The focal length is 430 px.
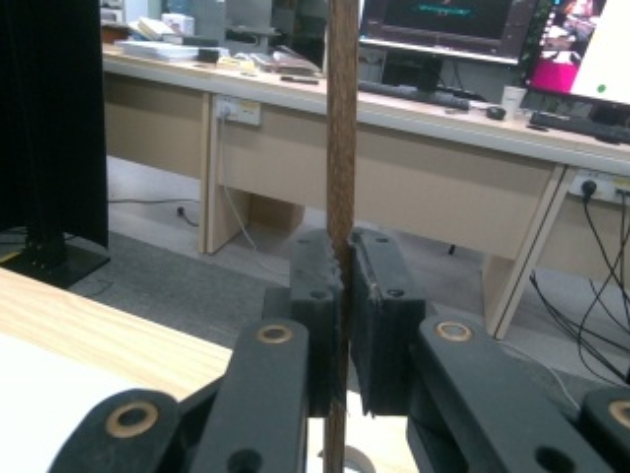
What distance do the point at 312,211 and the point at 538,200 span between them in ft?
4.206

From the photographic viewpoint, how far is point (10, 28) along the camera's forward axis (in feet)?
3.749

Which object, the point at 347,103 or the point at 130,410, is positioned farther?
the point at 347,103

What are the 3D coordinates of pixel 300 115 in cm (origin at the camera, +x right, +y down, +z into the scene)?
(-5.3, -42.1, 148.5)

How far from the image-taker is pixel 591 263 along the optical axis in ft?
4.609

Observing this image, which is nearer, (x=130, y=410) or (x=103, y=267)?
(x=130, y=410)

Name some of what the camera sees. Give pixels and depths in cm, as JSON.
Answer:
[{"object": "single chopstick", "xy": [341, 148], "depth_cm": 7.8}]

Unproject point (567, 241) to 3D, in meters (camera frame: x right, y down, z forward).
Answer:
(0.816, 0.016, 1.402)

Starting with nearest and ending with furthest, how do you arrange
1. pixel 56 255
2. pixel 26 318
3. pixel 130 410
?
1. pixel 130 410
2. pixel 26 318
3. pixel 56 255

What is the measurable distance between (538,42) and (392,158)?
2.286 ft

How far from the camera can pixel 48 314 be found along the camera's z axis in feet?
1.457

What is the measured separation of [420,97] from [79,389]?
4.925 ft

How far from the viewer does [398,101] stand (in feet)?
4.926

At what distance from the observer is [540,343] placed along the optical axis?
64.10 inches

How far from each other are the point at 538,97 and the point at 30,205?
1.874 meters

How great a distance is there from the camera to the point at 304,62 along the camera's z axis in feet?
6.015

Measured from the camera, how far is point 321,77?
1770 mm

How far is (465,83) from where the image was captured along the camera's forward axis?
6.223 feet
